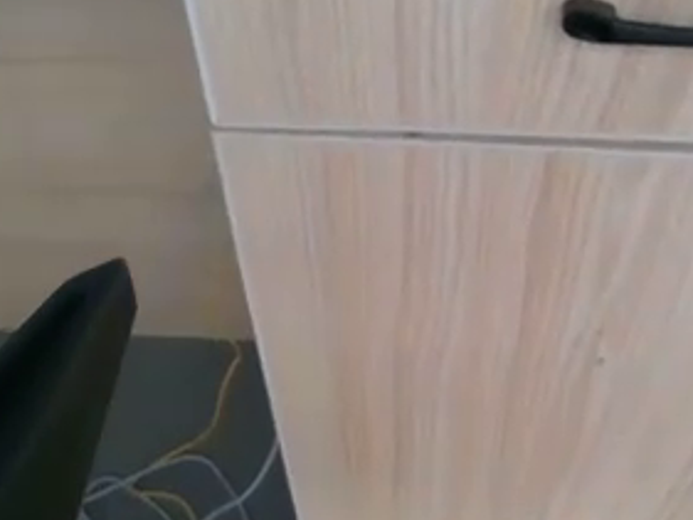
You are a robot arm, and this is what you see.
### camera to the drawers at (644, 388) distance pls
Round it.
Maybe 50 cm.

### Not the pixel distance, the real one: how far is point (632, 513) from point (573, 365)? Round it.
Approximately 22 cm.

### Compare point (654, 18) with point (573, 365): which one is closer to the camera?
Point (654, 18) is nearer.

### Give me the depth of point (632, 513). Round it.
It's 63 cm away.

